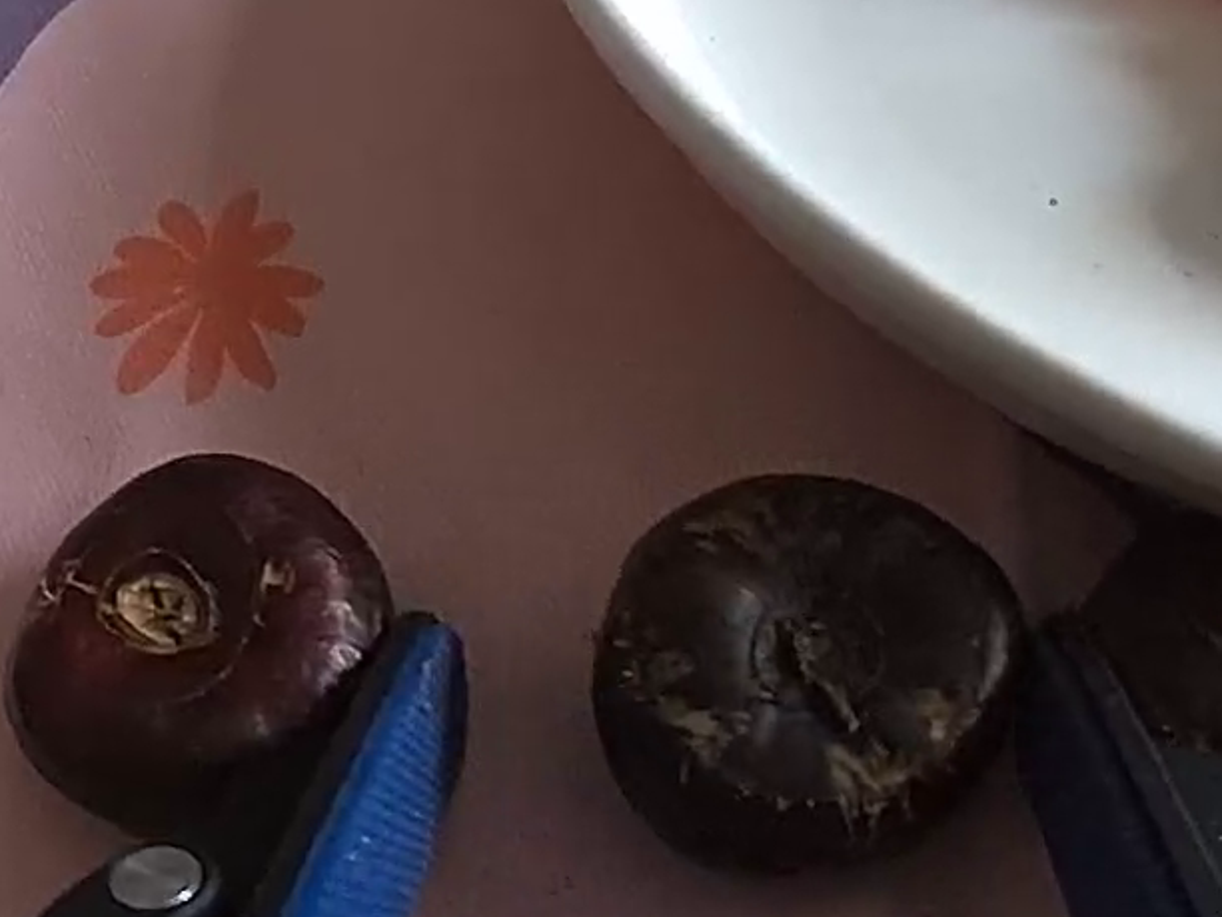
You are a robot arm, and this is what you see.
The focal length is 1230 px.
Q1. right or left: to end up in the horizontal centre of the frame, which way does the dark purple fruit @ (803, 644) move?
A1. left

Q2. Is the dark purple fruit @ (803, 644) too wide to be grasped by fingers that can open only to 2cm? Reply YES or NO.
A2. YES

